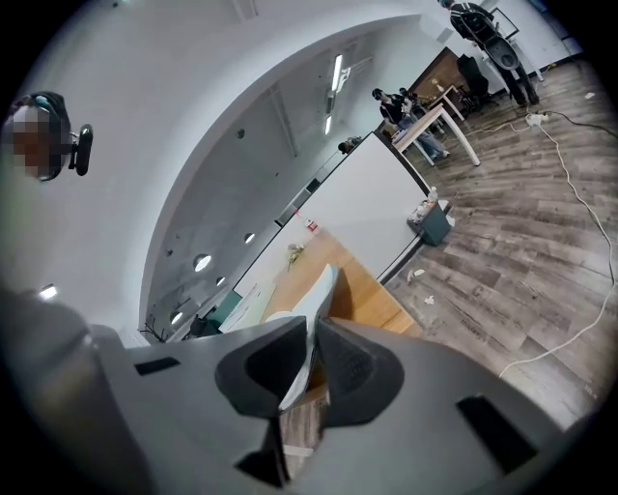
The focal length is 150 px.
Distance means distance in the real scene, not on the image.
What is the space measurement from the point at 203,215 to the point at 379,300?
444.7 centimetres

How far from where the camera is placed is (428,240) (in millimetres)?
1002

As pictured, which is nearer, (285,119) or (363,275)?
(363,275)

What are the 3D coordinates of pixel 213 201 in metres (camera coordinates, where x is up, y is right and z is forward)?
(1.170, -2.668, 3.408)

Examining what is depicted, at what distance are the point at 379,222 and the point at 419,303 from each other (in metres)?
0.629

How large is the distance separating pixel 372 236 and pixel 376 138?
760 mm

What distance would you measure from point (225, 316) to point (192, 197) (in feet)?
9.613

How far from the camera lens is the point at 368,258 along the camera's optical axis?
3.653 feet

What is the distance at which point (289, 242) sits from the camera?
3.527 feet

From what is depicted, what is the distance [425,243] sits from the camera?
1075mm

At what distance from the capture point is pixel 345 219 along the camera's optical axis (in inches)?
40.90

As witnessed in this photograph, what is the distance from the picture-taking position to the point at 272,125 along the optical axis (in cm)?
318.4

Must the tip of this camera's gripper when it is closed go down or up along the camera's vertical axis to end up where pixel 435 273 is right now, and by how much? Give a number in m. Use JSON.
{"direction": "down", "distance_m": 0.138}

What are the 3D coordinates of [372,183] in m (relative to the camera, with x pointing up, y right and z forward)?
(0.455, 0.437, 0.986)

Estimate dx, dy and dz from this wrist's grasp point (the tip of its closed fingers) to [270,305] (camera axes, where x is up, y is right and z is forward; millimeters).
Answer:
(-193, -162, 444)

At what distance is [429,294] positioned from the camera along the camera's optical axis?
75.2 centimetres

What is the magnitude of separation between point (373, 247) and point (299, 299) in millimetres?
905

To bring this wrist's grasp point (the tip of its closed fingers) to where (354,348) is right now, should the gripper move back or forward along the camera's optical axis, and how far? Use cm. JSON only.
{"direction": "back", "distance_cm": 4.1}

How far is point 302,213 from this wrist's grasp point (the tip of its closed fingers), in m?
0.960

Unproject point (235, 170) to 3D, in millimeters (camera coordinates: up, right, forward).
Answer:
(1962, -2053, 3344)

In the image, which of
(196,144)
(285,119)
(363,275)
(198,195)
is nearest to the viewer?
(363,275)

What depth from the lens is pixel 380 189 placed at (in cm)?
99.8

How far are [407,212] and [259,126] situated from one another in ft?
12.561

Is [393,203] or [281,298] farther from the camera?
[393,203]

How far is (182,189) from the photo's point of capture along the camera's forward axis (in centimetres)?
118.4

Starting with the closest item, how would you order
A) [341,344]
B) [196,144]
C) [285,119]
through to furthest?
[341,344]
[196,144]
[285,119]

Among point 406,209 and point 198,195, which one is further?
point 198,195
